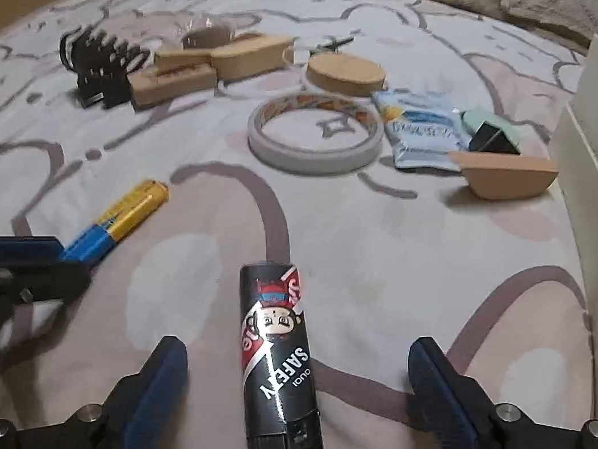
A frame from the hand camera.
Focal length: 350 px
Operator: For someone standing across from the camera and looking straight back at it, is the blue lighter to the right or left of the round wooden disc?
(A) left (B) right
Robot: B
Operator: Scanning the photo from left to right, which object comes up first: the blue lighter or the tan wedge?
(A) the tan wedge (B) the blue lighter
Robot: B
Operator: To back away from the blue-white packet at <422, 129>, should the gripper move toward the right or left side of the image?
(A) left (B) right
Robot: A
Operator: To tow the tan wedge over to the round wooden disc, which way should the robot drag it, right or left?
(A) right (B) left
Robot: B
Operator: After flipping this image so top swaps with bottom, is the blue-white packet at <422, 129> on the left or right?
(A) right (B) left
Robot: A
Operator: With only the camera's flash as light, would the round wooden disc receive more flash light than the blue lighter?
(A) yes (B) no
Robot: B
